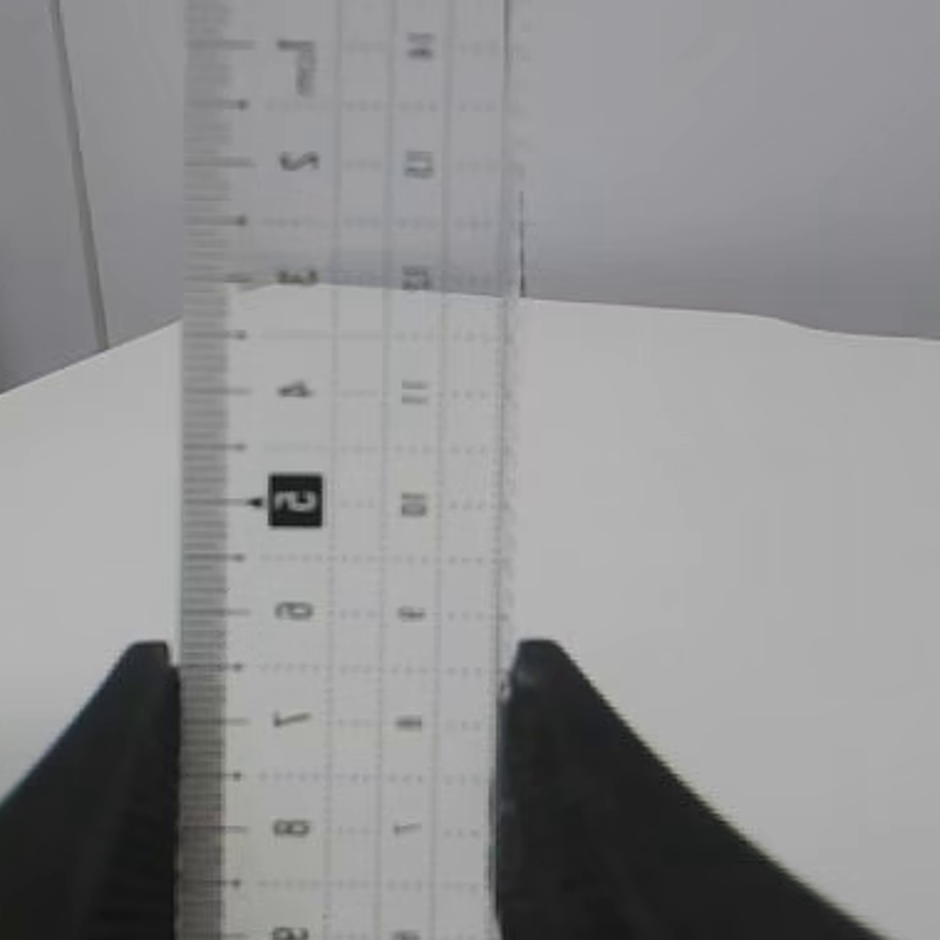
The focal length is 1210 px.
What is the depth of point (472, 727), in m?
0.117
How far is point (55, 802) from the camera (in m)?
0.087
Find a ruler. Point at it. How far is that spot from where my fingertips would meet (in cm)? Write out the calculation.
Where the fingertips would meet: at (335, 677), depth ≈ 12.1 cm
Ruler: at (345, 643), depth ≈ 11.6 cm
Ahead = object depth − fingertip depth = 11.6 − 12.1 = -0.5 cm
Right of the fingertips ≈ 0.1 cm
Down from the fingertips ≈ -0.4 cm
Total distance = √(ahead² + right² + down²) = √((-0.5)² + 0.1² + (-0.4)²) = 0.6 cm
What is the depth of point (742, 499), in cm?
54.8
